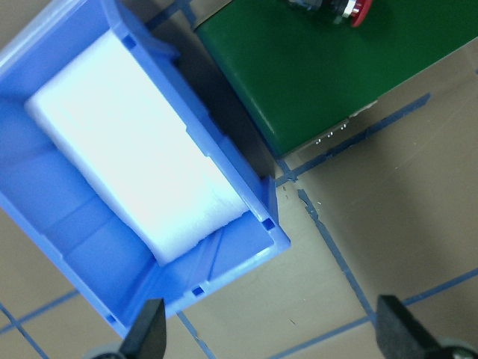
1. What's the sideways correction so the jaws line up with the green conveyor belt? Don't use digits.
right four centimetres
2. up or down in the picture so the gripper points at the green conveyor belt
up
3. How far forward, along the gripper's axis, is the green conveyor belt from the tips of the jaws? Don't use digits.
nineteen centimetres
